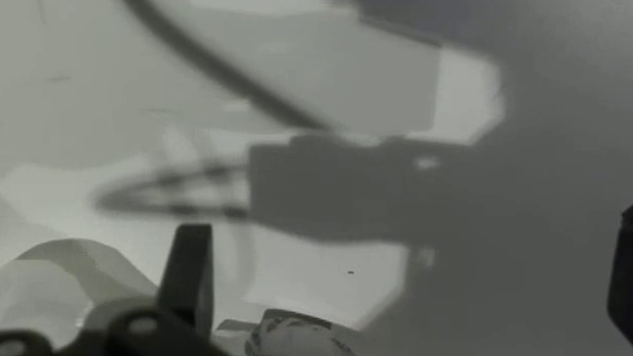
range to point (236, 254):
10.3 inches
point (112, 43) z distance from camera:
9.0 inches
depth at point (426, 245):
10.3 inches
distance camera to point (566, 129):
9.6 inches
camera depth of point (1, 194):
9.8 inches
